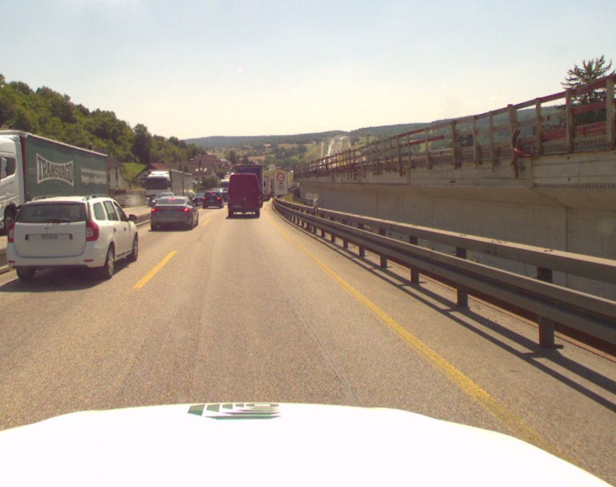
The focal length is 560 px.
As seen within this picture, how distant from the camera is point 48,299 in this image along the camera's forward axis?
785cm

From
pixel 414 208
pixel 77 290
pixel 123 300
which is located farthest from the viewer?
pixel 414 208

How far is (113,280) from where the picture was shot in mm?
9663

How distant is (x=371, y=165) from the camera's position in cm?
3259

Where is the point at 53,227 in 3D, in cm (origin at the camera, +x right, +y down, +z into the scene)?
(-408, -24, 844)

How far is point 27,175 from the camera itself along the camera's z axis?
21.8 meters

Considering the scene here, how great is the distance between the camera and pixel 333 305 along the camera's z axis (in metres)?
7.79

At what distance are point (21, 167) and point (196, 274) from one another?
14775mm

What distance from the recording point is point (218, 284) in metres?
9.48

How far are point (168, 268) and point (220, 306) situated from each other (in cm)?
421

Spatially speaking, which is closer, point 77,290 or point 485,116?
point 77,290

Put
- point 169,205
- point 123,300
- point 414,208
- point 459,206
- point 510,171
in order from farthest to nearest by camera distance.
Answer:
1. point 414,208
2. point 459,206
3. point 169,205
4. point 510,171
5. point 123,300

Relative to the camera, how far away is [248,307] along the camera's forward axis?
7.49 metres

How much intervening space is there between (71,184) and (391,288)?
900 inches

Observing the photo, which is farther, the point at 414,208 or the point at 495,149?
the point at 414,208

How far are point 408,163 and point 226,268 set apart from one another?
16.3 meters

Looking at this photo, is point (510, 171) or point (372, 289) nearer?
point (372, 289)

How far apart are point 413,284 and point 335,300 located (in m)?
2.14

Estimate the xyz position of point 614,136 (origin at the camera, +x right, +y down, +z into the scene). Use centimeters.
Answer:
(628, -227, 1267)

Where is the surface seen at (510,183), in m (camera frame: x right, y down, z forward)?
(5.67, -1.76, 17.10)

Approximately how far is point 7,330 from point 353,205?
38280 millimetres

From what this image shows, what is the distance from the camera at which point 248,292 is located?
862cm

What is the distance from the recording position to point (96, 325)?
6268 mm
